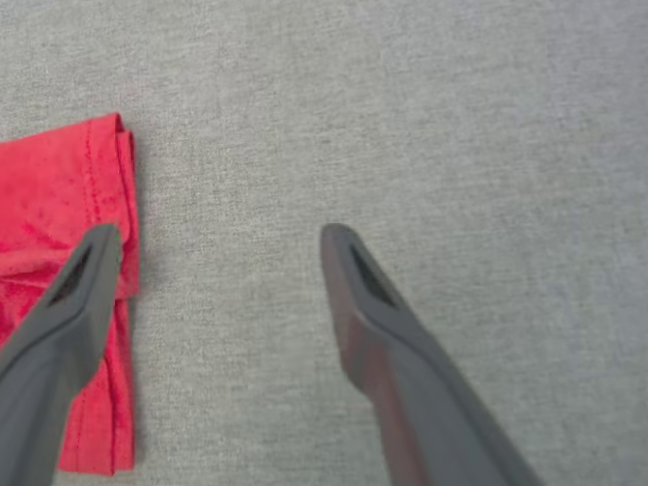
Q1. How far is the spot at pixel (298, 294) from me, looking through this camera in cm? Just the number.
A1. 20.4

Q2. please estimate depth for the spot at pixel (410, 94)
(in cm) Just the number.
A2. 22.6

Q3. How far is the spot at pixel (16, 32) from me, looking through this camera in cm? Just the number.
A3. 24.7

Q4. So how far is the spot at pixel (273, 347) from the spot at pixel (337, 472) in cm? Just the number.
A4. 4.9

